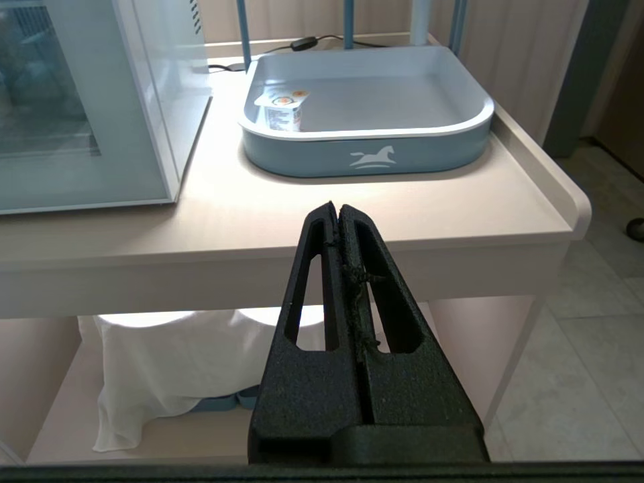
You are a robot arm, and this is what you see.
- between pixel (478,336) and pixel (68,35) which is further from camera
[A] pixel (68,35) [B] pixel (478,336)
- [B] pixel (478,336)
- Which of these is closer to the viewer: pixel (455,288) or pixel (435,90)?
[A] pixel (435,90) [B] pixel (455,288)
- [B] pixel (455,288)
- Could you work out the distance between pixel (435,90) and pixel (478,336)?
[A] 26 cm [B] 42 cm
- [B] 42 cm
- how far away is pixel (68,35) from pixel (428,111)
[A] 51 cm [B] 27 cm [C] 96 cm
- [A] 51 cm
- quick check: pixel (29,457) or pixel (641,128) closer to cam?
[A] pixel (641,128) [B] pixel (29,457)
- [B] pixel (29,457)
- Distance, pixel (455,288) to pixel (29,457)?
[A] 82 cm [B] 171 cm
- [A] 82 cm
